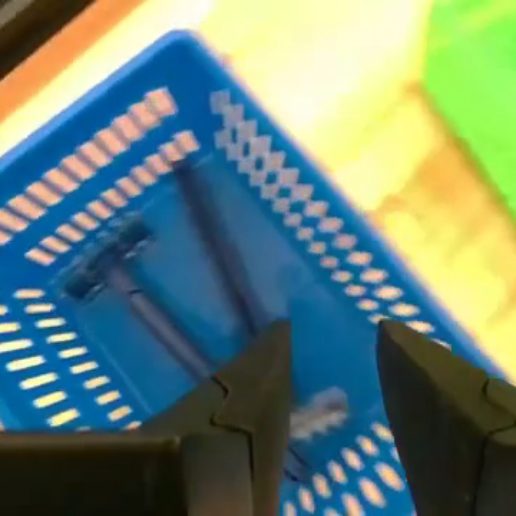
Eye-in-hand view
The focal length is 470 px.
Prompt: What's the sideways direction that gets the gripper clear of the blue basket at (69,370)?
Response: right

Prompt: If the gripper travels 7 centimeters the way it's pointing, do its fingertips pass the point level with the blue basket at (69,370)? Yes or no?
Response: yes

